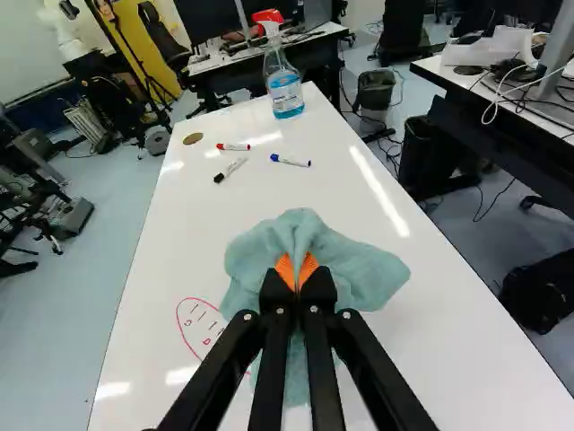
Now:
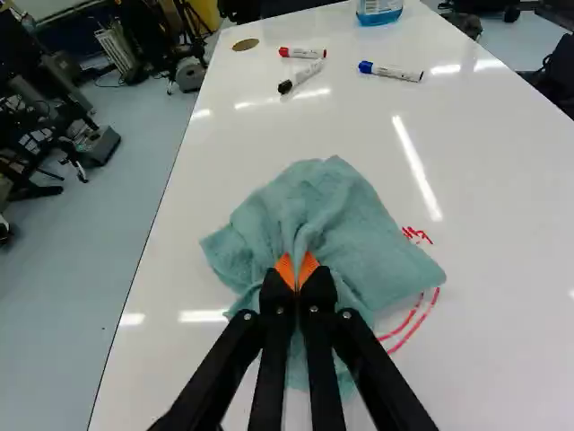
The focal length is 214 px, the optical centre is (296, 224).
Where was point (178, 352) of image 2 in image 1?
[140, 392]
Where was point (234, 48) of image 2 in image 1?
[184, 141]
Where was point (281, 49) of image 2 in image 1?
[218, 145]
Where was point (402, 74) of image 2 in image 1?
[297, 163]
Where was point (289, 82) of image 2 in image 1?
[221, 174]
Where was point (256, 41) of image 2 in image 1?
[201, 135]
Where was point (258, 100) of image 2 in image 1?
[200, 190]
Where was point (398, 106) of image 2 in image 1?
[294, 188]
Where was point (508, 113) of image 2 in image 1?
[361, 186]
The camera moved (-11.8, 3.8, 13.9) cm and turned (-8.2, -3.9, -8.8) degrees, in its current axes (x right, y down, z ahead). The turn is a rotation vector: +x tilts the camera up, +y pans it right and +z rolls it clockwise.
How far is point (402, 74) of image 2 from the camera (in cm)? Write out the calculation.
In image 1: (297, 163)
Lens distortion: small
With the camera's turn undone = (297, 163) rotated by (8.2, 3.9, 8.8) degrees = (324, 130)
Parallax in x = 324 - 402 = -78 px
Pixels from centre = 324 - 296 = 28 px
Depth = (focal length · move right - pixels from centre · move ahead) / parallax = (214 · (-11.8) - 28 · 13.9) / (-78) = (-2525.2 - 389.2) / (-78) = -2914.4 / (-78) = 37.4 cm
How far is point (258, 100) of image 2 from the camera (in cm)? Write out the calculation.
In image 1: (200, 190)
Lens distortion: small
With the camera's turn undone = (200, 190) rotated by (8.2, 3.9, 8.8) degrees = (222, 146)
Parallax in y = 146 - 100 = 46 px
Pixels from centre = 146 - 224 = -78 px
Depth = (focal length · move down - pixels from centre · move ahead) / parallax = (214 · 3.8 - (-78) · 13.9) / 46 = (813.2 - (-1084.2)) / 46 = 1897.4 / 46 = 41.2 cm
